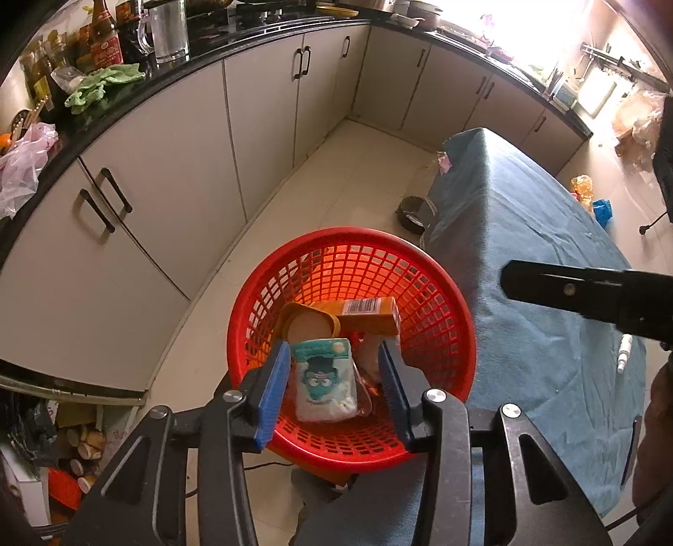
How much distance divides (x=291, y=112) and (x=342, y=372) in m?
0.990

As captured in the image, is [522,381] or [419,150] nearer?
[522,381]

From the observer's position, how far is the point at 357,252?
0.832ft

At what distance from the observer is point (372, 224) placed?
117.6 cm

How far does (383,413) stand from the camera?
0.244 m

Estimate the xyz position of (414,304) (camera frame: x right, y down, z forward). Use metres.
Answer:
(0.086, 0.027, 0.271)

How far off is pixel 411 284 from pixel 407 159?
4.752 feet

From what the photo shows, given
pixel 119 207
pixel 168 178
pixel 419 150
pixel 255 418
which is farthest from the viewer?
pixel 419 150

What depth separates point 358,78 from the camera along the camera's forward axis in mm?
1262

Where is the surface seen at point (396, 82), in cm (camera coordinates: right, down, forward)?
(37.2, -119.3, 119.0)

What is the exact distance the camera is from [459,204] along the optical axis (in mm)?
390

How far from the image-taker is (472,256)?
27.2cm

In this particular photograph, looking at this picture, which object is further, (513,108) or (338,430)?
(513,108)

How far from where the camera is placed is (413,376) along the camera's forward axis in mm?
86

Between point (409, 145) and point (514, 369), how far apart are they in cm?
166.8

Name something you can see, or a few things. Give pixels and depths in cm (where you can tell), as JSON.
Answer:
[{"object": "red mesh basket", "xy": [425, 256]}, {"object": "teal cartoon packet", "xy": [322, 380], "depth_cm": 21.8}, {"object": "yellow box", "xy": [370, 315], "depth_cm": 27.4}, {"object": "cluttered black counter", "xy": [125, 95]}]

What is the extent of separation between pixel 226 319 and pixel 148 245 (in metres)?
0.448

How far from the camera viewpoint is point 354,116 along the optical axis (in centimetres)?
151.6
